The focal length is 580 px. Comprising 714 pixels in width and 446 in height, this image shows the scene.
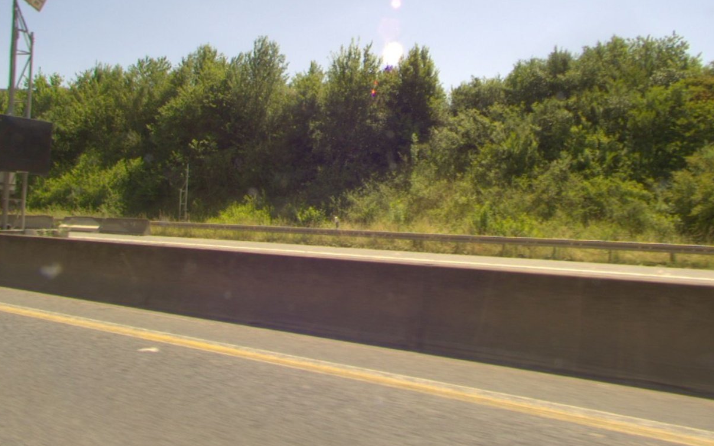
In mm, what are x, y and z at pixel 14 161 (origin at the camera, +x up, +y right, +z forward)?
(1205, -6970, 11552)

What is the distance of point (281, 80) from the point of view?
4011cm

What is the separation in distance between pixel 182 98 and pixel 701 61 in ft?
111

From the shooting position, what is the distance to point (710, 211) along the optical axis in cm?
2307

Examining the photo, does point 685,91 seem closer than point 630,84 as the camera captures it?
Yes

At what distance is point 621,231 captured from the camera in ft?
82.4

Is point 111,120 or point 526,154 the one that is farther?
point 111,120

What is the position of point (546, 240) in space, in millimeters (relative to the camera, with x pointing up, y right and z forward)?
(-641, 7345, 22839)

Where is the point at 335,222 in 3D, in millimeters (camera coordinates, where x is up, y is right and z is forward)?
(46, -1201, 32104)

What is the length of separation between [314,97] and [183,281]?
32481 millimetres

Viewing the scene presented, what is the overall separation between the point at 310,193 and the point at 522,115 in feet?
44.6

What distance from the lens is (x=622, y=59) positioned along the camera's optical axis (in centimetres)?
3377

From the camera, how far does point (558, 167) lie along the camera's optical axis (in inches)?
1173

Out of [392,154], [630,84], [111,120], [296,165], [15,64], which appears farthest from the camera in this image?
[111,120]

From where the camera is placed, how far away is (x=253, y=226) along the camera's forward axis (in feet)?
98.9

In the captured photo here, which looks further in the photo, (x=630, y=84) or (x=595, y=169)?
(x=630, y=84)

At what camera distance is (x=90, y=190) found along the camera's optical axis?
4318cm

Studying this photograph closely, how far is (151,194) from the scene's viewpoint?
1659 inches

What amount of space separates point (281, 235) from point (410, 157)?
10.7 m

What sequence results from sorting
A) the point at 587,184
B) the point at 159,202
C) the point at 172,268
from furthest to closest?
the point at 159,202 > the point at 587,184 > the point at 172,268

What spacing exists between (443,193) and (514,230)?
725cm

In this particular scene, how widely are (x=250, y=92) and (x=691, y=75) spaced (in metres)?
28.0

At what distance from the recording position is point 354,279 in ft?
20.9
